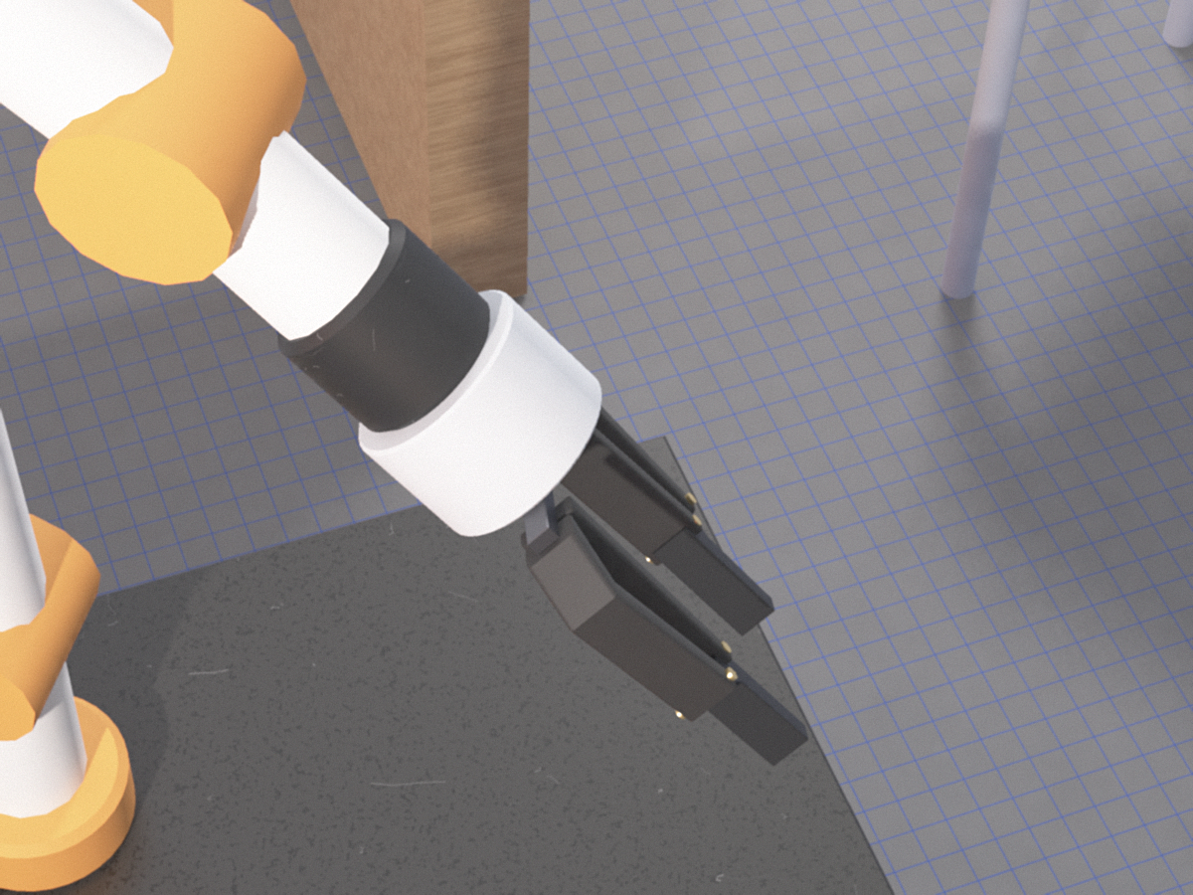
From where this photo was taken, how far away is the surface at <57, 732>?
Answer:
1.13 metres.
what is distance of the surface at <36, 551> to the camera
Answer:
1.07 metres.
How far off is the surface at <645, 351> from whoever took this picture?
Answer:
2.31 metres.
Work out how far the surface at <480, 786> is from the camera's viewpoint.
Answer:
1.22 metres.
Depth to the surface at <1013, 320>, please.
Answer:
2.34 metres.
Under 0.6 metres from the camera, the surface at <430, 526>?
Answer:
No.
